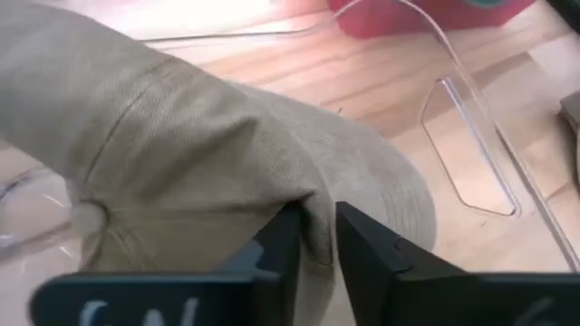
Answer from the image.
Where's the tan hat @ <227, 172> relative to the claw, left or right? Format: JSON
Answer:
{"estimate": "left"}
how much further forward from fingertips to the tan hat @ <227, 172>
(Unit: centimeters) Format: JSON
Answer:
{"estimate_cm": 0.6}
